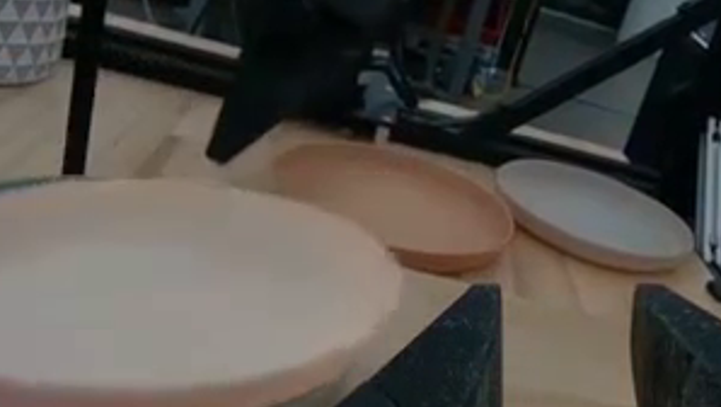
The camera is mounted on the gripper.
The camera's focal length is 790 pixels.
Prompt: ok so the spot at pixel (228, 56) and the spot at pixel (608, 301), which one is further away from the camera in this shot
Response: The spot at pixel (228, 56).

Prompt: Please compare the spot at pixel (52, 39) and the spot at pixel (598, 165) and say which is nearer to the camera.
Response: The spot at pixel (52, 39).

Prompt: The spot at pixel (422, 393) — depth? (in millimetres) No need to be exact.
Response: 74 mm.

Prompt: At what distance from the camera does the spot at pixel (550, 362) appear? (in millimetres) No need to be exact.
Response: 400 mm.

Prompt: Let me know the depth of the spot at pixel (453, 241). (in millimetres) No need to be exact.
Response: 602 mm.

